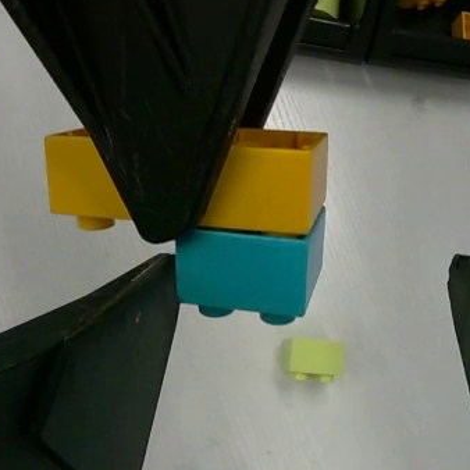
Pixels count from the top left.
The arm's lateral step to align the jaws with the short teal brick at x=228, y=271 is 19 mm to the left.
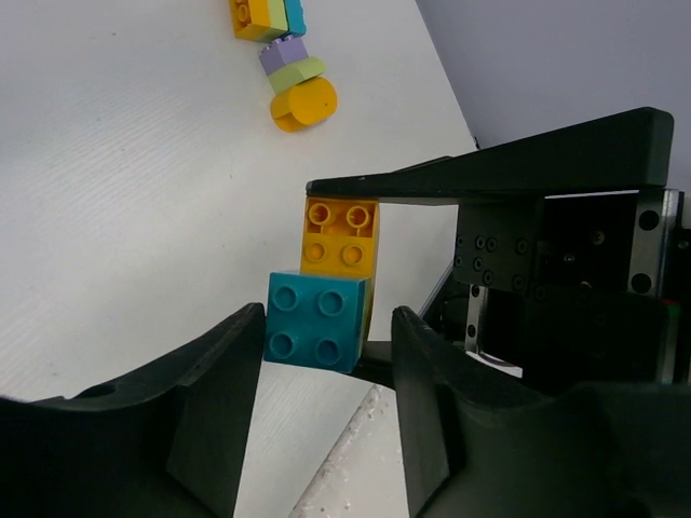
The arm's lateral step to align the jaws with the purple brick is 46 mm to the left.
